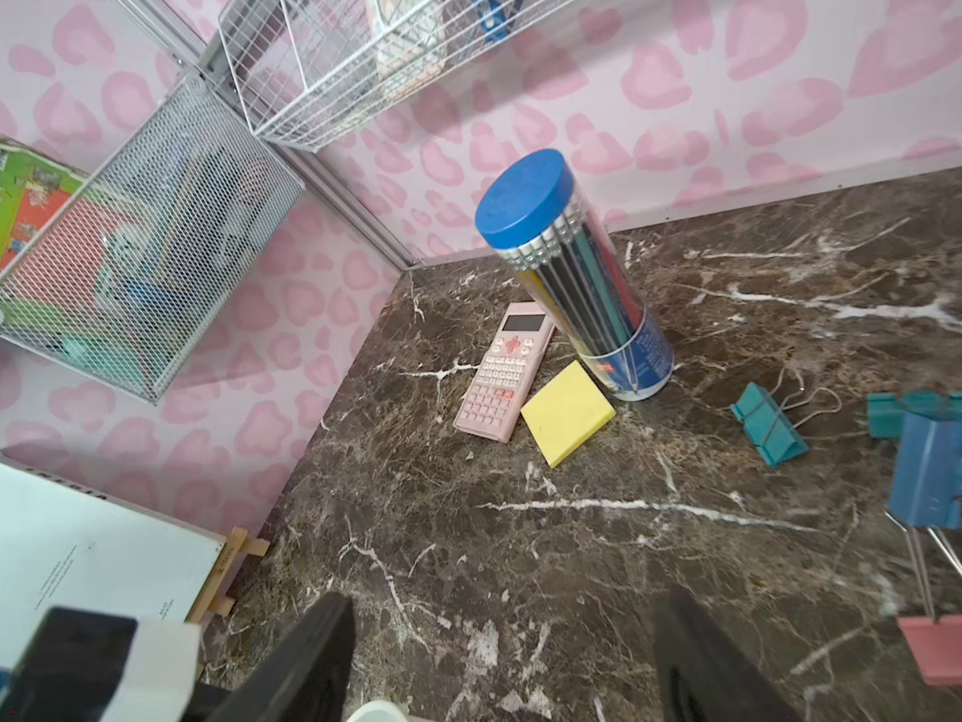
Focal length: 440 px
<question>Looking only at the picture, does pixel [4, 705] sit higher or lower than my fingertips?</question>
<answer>lower</answer>
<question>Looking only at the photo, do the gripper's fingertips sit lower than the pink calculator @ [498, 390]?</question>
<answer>yes</answer>
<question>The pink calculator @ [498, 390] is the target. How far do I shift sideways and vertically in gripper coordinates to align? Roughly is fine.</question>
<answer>left 1 mm and down 149 mm</answer>
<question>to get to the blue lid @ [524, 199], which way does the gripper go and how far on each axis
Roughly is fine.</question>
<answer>right 15 mm, up 53 mm and forward 215 mm</answer>
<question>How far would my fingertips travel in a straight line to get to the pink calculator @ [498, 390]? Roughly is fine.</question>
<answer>386 mm</answer>
